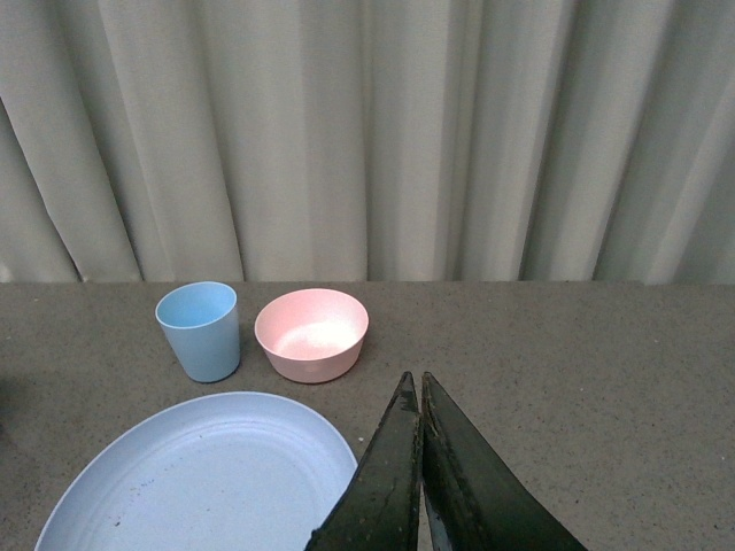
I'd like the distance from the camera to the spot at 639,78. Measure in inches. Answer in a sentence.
Measured from the camera, the spot at 639,78 is 19.6 in away.
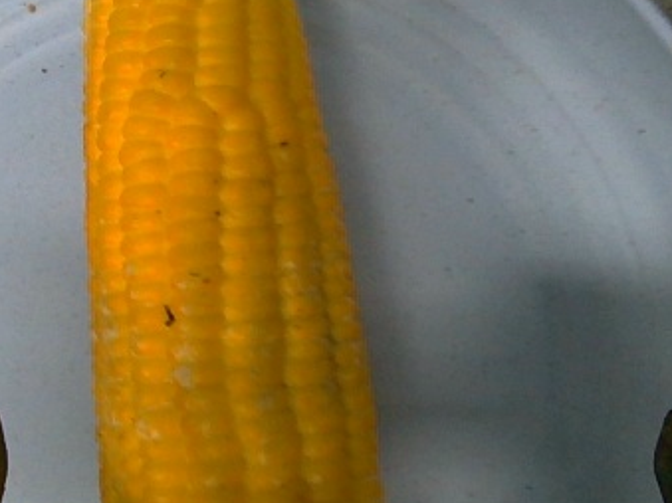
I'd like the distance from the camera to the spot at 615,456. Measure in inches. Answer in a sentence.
Measured from the camera, the spot at 615,456 is 6.2 in away.
